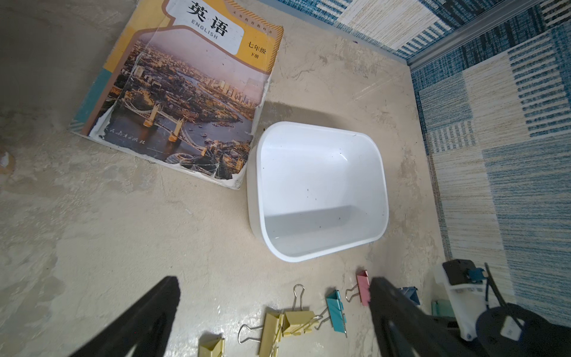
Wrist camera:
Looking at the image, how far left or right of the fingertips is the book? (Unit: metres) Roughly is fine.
0.12 left
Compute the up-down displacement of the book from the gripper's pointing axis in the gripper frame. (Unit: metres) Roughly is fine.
0.05 up
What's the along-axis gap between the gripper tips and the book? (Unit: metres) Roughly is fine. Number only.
0.18
